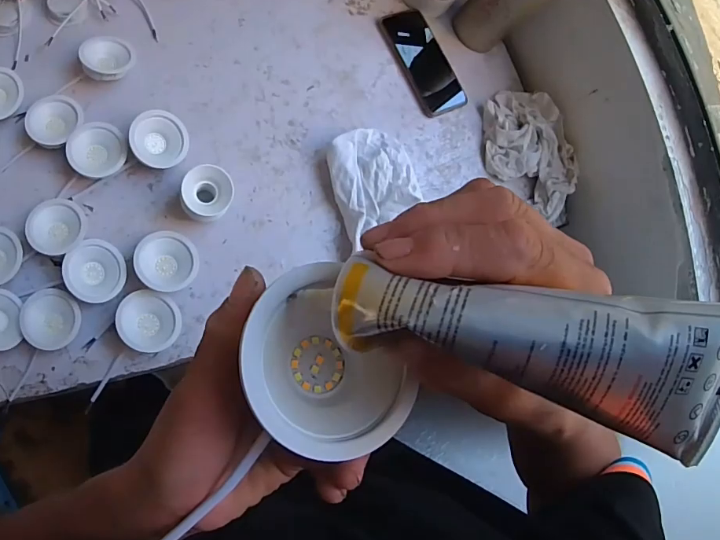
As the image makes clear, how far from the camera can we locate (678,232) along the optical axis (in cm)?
56.2

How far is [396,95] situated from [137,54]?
35.6 centimetres

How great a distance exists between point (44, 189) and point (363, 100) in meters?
0.434

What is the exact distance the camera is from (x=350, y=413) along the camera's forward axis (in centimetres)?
17.7

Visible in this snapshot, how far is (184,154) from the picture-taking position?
529 mm

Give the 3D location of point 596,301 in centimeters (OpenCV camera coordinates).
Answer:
(6.7, 1.0, 12.4)

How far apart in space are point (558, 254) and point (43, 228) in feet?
1.718

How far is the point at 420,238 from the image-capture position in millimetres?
146

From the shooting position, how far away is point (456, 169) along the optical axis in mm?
668

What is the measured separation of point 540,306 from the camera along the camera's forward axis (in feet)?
0.411

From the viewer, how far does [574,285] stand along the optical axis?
0.147m

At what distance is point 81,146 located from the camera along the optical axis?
0.473 m

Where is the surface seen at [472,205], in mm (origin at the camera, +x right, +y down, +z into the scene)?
(38, -21, 157)

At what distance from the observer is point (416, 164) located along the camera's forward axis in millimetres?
647

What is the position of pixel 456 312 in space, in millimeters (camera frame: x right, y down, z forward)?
(26, 12, 128)

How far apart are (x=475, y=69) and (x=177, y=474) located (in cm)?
69.5
